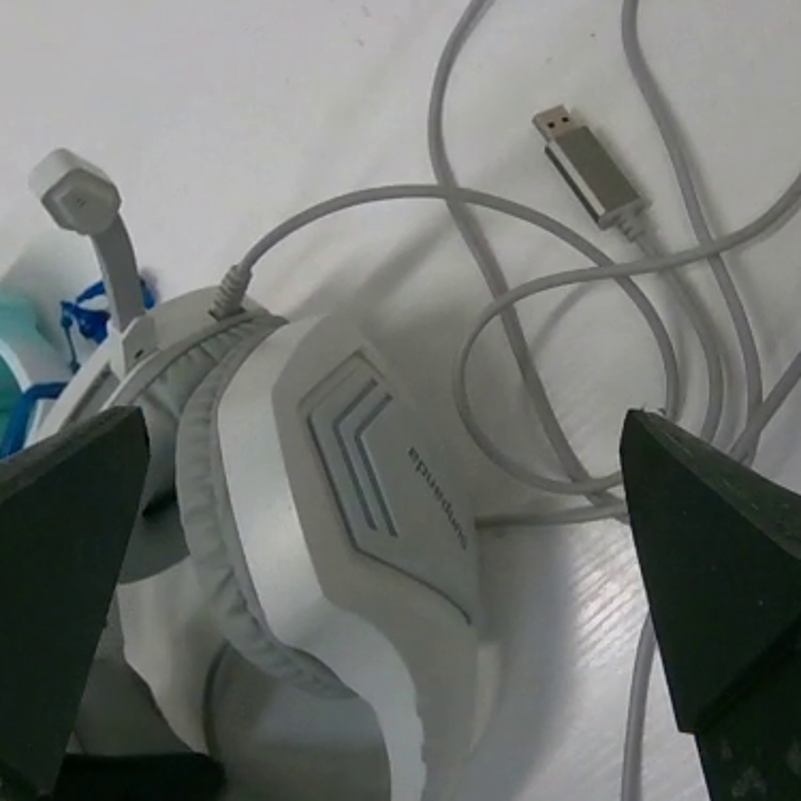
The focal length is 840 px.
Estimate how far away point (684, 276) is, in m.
0.27
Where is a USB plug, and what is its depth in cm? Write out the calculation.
Location: (590, 165)
Edges: (547, 110), (638, 237)
Size in the image = sqrt((638 - 547)**2 + (237 - 110)**2) = 156 px
Physical size ~ 5.5 cm
Distance = focal length * physical size / size in the image = 840 * 5.5 / 156 = 29.6 cm
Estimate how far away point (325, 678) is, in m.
0.23
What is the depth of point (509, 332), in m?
0.30
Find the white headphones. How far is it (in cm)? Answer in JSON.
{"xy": [353, 505], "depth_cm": 21.9}
